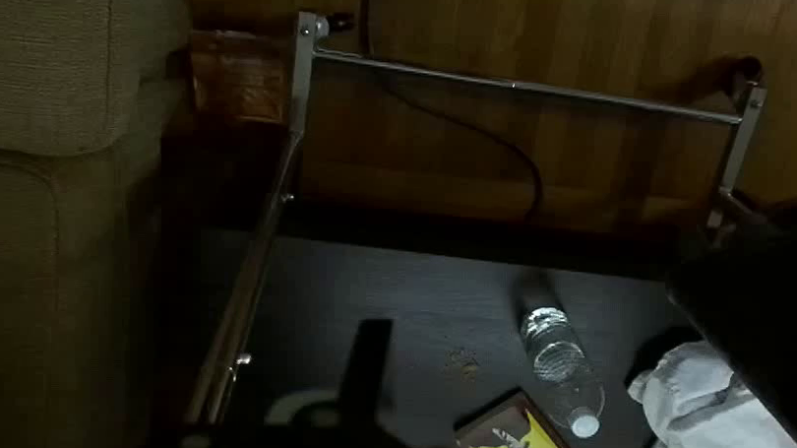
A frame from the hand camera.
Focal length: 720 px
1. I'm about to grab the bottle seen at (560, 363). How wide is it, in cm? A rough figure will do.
about 6cm
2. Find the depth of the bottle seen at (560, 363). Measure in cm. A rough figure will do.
about 80cm
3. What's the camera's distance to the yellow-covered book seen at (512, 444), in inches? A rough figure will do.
about 37in
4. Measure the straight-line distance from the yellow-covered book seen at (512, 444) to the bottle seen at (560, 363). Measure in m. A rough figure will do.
about 0.18m
